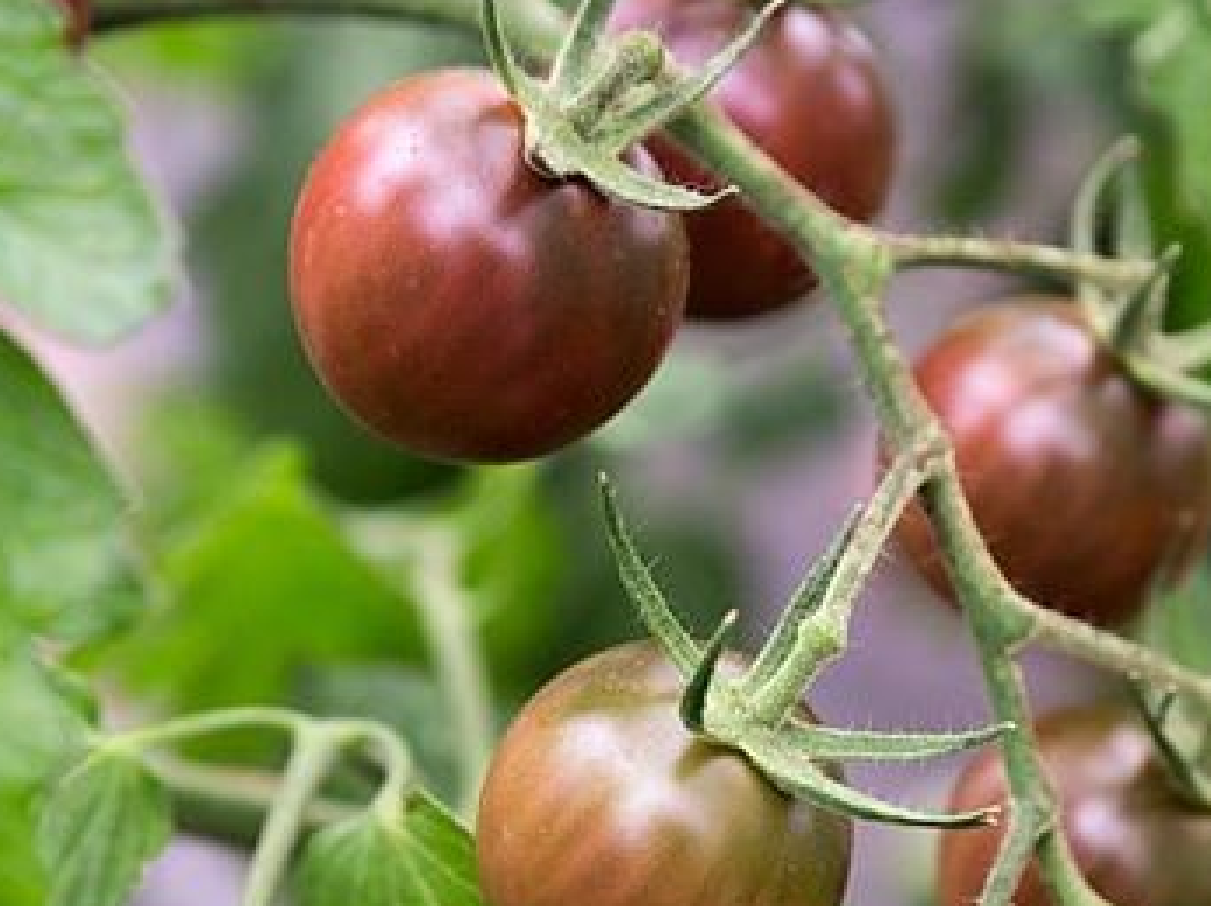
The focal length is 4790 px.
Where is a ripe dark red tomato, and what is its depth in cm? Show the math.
Location: (474, 278)
Edges: (320, 152), (628, 400)
Apparent size = √((628 − 320)² + (400 − 152)²) = 395 px
True size ≈ 3.0 cm
Distance from the camera = focal length × true size / apparent size = 4790 × 3.0 / 395 = 36.4 cm
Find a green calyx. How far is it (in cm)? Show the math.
Location: (761, 722)
Edges: (600, 494), (981, 823)
Apparent size = √((981 − 600)² + (823 − 494)²) = 503 px
True size ≈ 3.7 cm
Distance from the camera = focal length × true size / apparent size = 4790 × 3.7 / 503 = 35.2 cm
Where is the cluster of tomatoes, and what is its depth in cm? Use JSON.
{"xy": [740, 858], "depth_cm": 34.8}
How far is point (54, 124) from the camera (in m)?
0.35
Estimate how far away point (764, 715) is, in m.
0.35
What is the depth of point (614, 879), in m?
0.35
